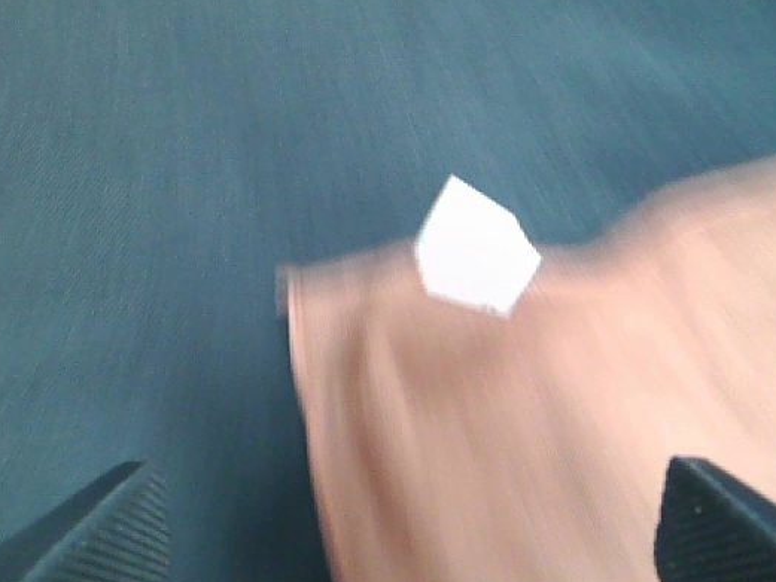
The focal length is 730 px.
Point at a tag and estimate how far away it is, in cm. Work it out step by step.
Position in the image: (475, 249)
Opposite edges: (424, 223), (527, 285)
Apparent span = sqrt((527 - 424)^2 + (285 - 223)^2) = 120 px
Real span ≈ 4.4 cm
Depth = focal length * real span / apparent span = 730 * 4.4 / 120 = 26.8 cm
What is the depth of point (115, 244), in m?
0.268
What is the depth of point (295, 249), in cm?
26.8
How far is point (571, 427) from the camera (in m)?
0.244
